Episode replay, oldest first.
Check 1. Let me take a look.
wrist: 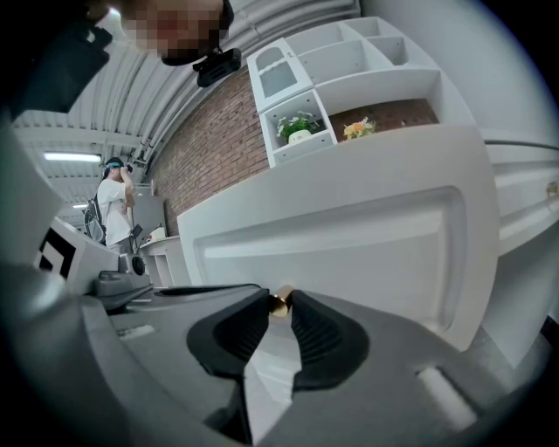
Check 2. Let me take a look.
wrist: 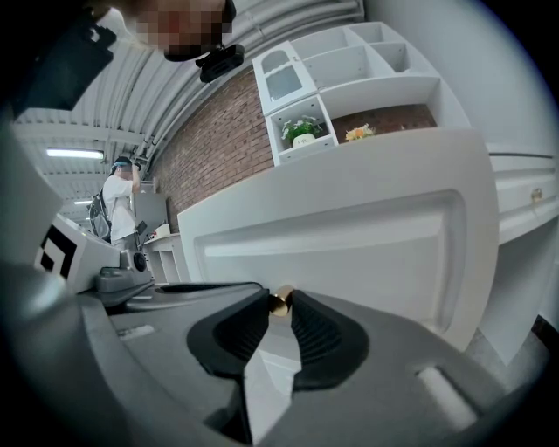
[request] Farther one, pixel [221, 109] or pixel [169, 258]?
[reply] pixel [221, 109]
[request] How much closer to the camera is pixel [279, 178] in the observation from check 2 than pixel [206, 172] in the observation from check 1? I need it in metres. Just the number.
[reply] 1.110
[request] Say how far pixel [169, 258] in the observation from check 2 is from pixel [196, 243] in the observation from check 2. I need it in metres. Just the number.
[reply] 0.974
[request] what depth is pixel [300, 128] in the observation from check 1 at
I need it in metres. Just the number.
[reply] 0.524
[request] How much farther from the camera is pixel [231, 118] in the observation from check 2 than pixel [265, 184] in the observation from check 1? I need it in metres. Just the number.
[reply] 0.966
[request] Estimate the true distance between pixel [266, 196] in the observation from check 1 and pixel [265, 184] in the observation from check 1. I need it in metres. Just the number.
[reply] 0.010
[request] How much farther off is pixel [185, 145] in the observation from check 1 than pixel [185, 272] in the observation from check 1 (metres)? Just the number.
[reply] 0.738
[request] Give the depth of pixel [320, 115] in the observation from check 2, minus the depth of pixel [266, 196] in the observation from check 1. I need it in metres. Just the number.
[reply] 0.483
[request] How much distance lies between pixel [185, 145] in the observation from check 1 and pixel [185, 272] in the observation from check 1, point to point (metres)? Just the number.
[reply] 1.691
